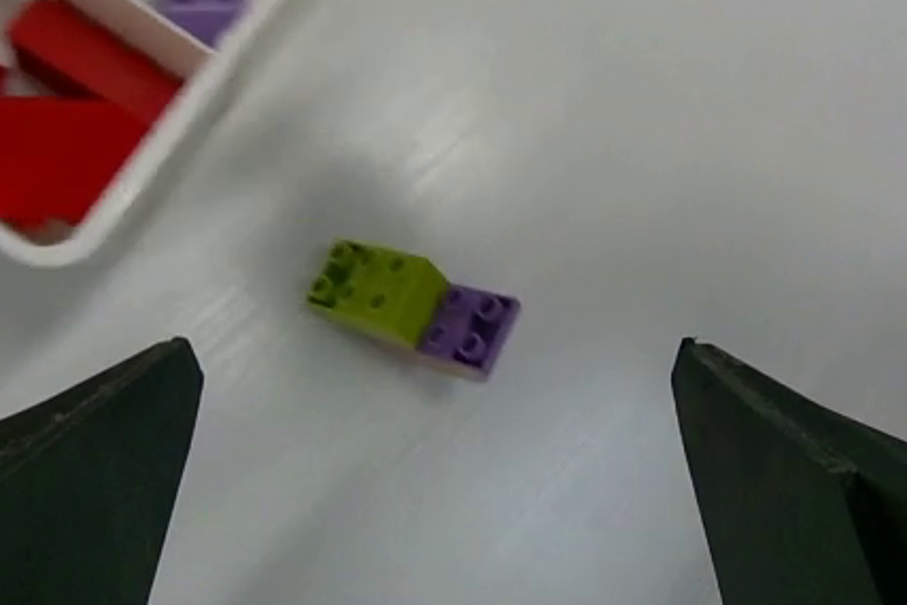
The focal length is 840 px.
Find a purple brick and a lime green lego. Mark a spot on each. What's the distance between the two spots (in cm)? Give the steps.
Purple brick: at (466, 336), depth: about 31.3 cm
Lime green lego: at (374, 289), depth: about 32.3 cm
Difference across the image: about 3.9 cm
Depth difference = 32.3 - 31.3 = 1.0 cm
Total distance = sqrt(difference across the image^2 + depth difference^2) = sqrt(3.9^2 + 1.0^2) = 4.0 cm
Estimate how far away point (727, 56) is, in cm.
44.0
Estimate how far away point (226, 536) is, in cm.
31.3
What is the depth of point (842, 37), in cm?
47.2
